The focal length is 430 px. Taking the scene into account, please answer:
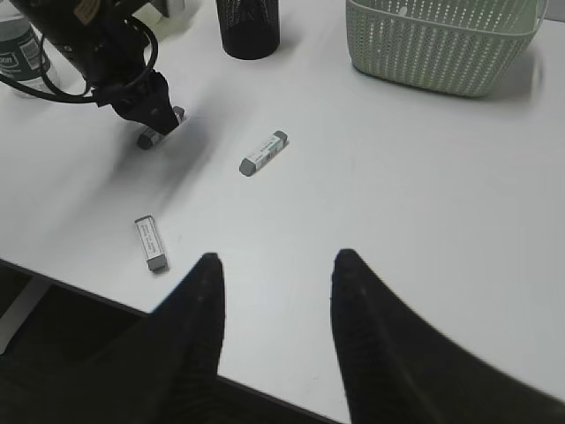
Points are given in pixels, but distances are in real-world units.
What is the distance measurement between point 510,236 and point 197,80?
0.379 meters

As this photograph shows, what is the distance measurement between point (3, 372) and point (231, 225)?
81.6 centimetres

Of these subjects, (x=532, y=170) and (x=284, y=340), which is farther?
(x=532, y=170)

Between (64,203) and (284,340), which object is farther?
(64,203)

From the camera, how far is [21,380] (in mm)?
901

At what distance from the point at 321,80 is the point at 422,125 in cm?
13.2

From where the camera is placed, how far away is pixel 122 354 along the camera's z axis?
0.235ft

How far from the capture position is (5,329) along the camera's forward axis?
87.8 cm

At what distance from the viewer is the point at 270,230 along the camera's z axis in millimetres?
394

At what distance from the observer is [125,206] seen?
0.414 m

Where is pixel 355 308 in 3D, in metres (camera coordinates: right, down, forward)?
(0.015, 0.024, 0.095)

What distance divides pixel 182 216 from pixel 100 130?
0.515 ft

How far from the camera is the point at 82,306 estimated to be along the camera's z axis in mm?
376

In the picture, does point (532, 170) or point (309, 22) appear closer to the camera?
point (532, 170)

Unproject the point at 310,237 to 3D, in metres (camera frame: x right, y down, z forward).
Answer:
(0.023, 0.036, 0.389)

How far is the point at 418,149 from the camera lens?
0.455 meters

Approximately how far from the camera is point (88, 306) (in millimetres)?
376

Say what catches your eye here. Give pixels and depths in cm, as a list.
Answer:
- pen holder (250, 26): 52.4 cm
- basket (441, 43): 45.6 cm
